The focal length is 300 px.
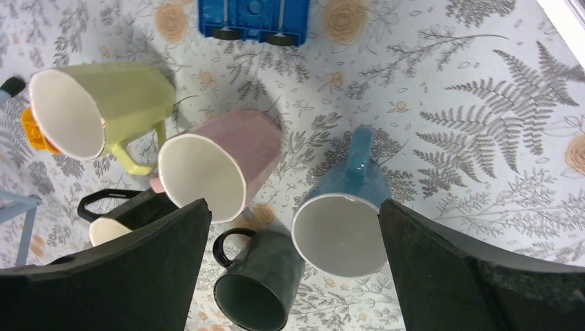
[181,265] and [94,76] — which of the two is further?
[94,76]

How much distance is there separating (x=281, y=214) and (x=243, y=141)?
5.96 inches

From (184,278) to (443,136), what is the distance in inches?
9.87

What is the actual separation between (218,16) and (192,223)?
203 mm

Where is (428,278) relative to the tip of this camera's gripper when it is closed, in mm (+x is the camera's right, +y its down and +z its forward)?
(43, 17, -55)

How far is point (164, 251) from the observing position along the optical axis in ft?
0.33

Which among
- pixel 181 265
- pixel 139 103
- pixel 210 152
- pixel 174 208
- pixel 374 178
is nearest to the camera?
pixel 181 265

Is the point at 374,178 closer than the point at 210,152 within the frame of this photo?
No

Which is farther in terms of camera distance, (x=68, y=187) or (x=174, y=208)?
(x=68, y=187)

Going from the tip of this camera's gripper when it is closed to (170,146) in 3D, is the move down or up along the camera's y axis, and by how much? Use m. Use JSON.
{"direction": "up", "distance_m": 0.036}

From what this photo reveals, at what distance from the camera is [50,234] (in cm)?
57.2

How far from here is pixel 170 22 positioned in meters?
0.31

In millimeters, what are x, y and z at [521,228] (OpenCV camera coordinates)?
(220, 58, 287)

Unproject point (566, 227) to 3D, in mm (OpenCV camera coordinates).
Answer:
(252, 55, 274)

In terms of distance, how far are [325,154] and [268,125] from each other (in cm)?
7.0

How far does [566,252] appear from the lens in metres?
0.28

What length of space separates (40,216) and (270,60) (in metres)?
0.56

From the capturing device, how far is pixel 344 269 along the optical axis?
0.25 metres

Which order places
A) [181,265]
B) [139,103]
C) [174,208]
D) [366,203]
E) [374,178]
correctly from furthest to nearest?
[174,208]
[139,103]
[374,178]
[366,203]
[181,265]

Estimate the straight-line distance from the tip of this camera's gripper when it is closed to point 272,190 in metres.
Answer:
0.21

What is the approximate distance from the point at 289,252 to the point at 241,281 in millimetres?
73

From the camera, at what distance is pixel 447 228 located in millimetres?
101

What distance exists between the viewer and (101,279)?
0.222 feet

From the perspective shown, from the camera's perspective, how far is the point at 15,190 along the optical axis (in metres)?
0.55

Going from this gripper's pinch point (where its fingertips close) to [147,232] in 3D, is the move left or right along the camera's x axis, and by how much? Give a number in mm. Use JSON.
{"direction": "left", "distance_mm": 48}

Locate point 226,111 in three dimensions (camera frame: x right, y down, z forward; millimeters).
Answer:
(-77, -65, 336)

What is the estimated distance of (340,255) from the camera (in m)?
0.25
